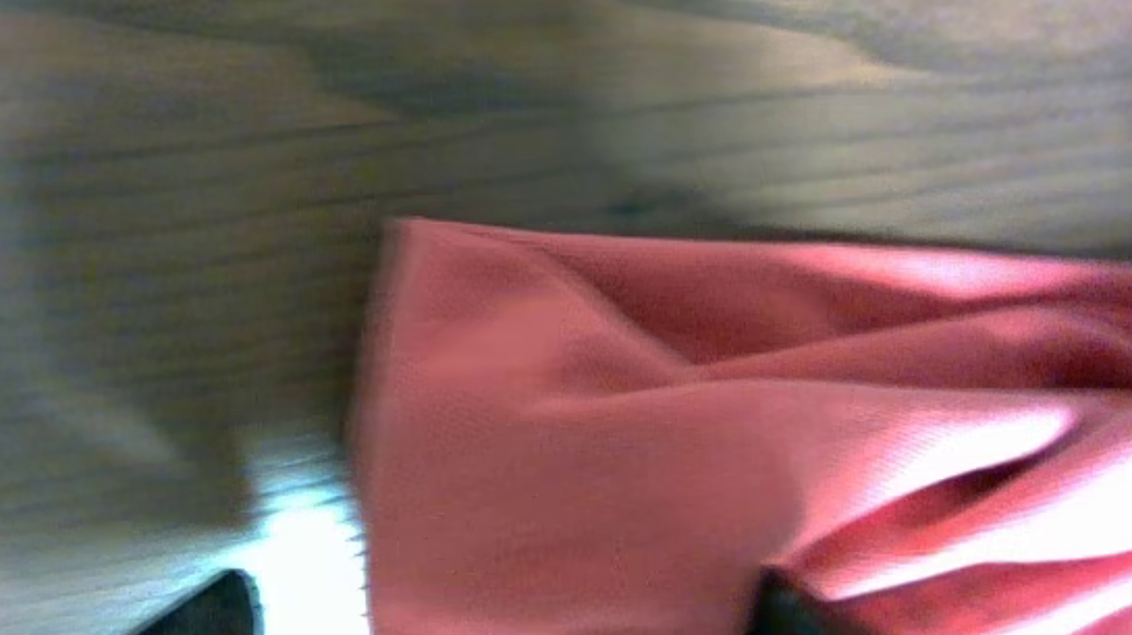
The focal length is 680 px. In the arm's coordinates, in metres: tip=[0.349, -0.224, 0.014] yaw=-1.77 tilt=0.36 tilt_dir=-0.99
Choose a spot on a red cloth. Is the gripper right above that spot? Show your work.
Red cloth: pixel (667, 413)
Going straight down, the gripper lands at: (492, 602)
Offset right in the image ~ 0.023 m
Offset up in the image ~ 0.027 m
Image right, in the arm's axes = (cos(yaw), sin(yaw)) = (cos(-1.77), sin(-1.77)) = (-0.198, -0.980)
Image up, in the arm's axes = (-sin(yaw), cos(yaw)) = (0.980, -0.198)
Move = offset right * image right + offset up * image up = 0.023 * (-0.198, -0.980) + 0.027 * (0.980, -0.198) = (0.022, -0.028) m
Goal = tip + move = (0.349, -0.224) + (0.022, -0.028) = (0.371, -0.252) m
Distance to move = sqrt(0.022**2 + (-0.028)**2) = 0.036 m
Lined up (within 0.02 m)? 0.036 >= 0.02, so no
